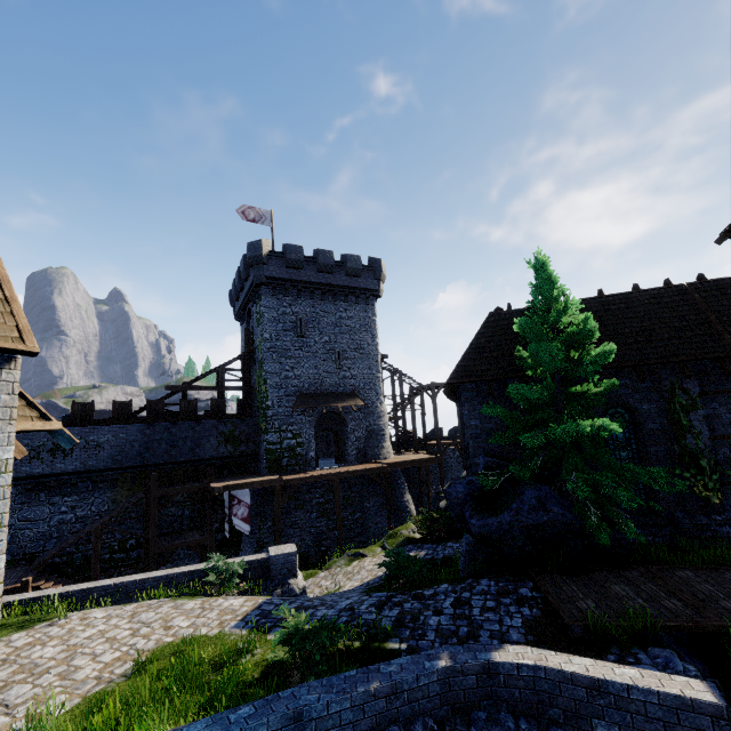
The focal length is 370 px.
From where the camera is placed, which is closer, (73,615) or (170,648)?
(170,648)

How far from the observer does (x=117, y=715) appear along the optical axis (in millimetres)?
5801

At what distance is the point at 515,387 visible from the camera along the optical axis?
10.9m

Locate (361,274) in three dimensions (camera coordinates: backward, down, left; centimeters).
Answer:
(-3075, -764, 34)

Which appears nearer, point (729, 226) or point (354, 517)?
point (729, 226)

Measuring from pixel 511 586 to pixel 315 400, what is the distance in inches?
772

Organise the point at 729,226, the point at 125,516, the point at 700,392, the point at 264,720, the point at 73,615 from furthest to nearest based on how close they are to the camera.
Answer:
1. the point at 125,516
2. the point at 729,226
3. the point at 700,392
4. the point at 73,615
5. the point at 264,720

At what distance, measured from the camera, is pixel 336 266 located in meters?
30.2

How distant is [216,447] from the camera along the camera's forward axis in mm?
25875

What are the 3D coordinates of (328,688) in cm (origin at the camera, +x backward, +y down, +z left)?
(-550, 485, 56)

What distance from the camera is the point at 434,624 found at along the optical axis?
815cm

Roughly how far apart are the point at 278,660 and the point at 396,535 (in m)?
14.2

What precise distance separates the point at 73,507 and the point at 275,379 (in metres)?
14.0

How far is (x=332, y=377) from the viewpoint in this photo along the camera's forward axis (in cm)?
2884

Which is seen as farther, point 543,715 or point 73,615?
point 73,615

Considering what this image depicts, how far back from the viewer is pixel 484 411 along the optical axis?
1206 centimetres

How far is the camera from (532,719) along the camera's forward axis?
5.62m

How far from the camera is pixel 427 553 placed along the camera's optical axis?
17125 millimetres

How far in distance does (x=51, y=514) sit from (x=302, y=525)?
14485 mm

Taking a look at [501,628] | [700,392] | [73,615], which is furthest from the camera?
[700,392]

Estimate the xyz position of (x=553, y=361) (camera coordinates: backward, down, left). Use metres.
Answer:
(-10.88, -0.12, -5.59)

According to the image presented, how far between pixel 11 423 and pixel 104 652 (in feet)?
19.8

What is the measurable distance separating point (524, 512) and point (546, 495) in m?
0.88
